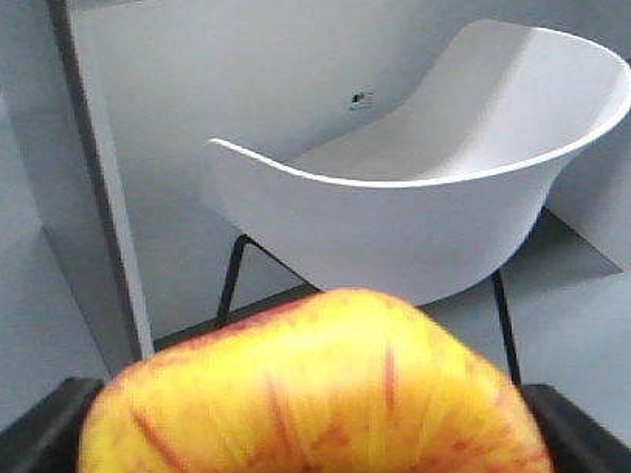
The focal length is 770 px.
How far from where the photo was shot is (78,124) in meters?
0.878

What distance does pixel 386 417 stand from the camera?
93mm

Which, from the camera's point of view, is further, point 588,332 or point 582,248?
point 582,248

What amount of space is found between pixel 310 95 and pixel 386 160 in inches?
7.74

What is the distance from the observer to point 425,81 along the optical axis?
1.351 m

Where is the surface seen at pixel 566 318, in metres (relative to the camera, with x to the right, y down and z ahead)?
(0.545, 0.179, 1.667)

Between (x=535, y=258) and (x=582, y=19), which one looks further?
(x=535, y=258)

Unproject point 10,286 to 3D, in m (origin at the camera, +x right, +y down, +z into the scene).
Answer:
(-0.669, 0.109, 1.679)

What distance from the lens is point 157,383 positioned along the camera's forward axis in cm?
10.0

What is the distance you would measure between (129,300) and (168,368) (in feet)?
3.207

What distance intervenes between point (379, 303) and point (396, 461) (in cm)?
2.2

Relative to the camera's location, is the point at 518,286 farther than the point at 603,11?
Yes

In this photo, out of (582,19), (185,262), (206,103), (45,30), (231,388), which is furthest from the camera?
(582,19)

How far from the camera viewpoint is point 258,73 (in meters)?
1.162

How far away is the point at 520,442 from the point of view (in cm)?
9.7

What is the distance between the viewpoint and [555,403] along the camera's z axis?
4.29 inches

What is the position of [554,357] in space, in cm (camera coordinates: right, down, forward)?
(49.3, 25.1, 158.6)

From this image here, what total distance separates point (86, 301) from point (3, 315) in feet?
0.911

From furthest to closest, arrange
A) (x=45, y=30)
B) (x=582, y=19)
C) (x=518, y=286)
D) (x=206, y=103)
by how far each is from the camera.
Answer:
(x=518, y=286) → (x=582, y=19) → (x=206, y=103) → (x=45, y=30)

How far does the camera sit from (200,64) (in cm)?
109.4

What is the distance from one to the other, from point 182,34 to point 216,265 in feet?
1.583

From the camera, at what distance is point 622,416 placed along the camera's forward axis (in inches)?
58.21

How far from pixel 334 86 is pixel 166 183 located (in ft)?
1.041
